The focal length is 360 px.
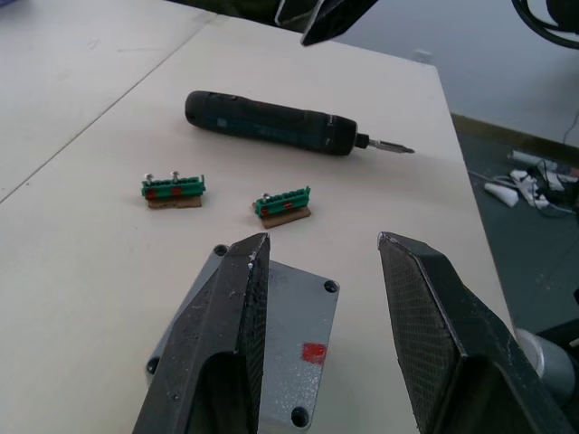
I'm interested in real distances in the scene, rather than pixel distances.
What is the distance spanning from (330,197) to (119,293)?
18.1 centimetres

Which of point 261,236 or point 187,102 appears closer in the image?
point 261,236

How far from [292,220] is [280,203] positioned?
0.017 m

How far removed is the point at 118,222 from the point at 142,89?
7.80 inches

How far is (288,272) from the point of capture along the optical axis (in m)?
0.186

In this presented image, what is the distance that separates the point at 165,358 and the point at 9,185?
28.4 centimetres

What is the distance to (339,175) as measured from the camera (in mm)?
337

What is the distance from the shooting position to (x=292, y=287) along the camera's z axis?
18.1 centimetres

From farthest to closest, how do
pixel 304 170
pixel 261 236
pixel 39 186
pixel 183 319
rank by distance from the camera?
pixel 304 170
pixel 39 186
pixel 261 236
pixel 183 319

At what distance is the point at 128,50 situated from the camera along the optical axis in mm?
450

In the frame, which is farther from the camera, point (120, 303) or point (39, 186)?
point (39, 186)

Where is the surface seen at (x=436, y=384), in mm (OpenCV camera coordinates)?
(26, 31, 64)

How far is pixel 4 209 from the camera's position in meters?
0.249

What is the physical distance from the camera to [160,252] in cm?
24.6

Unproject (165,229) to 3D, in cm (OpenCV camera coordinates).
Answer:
(-9.3, 1.0, 26.2)

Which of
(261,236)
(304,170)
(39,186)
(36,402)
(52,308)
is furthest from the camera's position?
(304,170)

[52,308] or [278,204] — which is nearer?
[52,308]

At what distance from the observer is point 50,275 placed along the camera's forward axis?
0.219 m

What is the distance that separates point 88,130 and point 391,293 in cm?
33.2

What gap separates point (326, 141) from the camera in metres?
0.340

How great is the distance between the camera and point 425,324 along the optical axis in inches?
2.70

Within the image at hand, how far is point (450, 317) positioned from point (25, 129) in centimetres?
37.6

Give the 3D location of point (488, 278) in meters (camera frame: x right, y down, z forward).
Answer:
(0.154, 0.049, 0.275)
